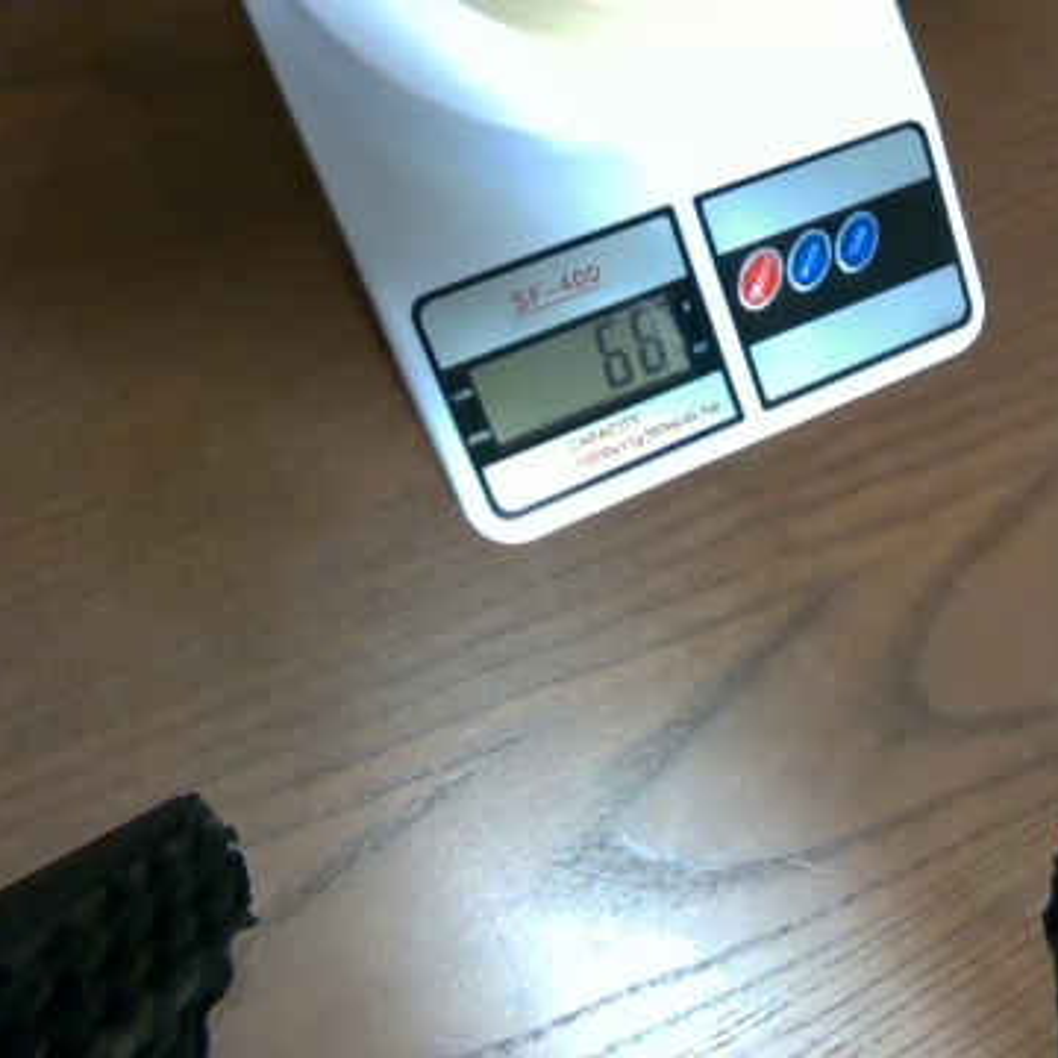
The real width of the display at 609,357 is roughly 2.0 cm.
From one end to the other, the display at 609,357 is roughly 5.2 cm.
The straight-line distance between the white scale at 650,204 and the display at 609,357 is 3.8 cm.
